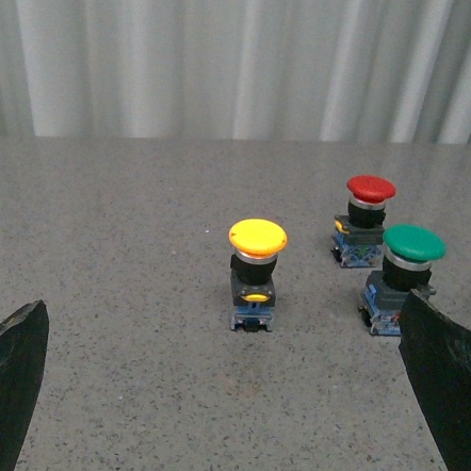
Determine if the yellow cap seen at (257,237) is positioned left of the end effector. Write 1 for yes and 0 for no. 0
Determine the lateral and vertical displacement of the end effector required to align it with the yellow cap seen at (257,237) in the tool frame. right 4.5 cm and down 8.2 cm
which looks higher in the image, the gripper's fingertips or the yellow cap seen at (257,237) the yellow cap seen at (257,237)
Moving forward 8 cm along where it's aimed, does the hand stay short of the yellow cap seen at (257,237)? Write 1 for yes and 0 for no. 1
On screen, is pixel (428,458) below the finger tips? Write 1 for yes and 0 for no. 1
